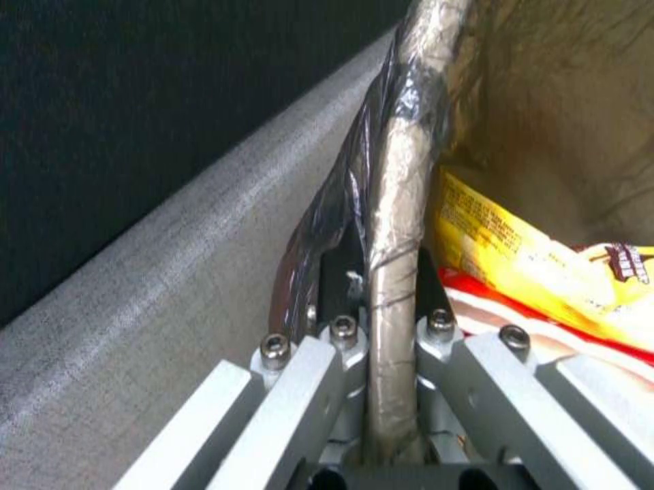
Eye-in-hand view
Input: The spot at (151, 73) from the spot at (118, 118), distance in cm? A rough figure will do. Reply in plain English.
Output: The estimated distance from the spot at (118, 118) to the spot at (151, 73) is 3 cm.
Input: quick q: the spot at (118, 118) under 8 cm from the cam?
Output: no
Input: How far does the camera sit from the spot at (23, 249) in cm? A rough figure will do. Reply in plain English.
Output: The spot at (23, 249) lies at roughly 18 cm from the camera.
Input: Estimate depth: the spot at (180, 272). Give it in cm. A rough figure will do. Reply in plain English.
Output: Seen from the camera, the spot at (180, 272) lies at a depth of 23 cm.
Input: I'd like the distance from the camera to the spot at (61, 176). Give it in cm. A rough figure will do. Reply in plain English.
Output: The spot at (61, 176) sits 18 cm from the camera.
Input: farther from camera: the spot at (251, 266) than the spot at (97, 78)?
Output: yes
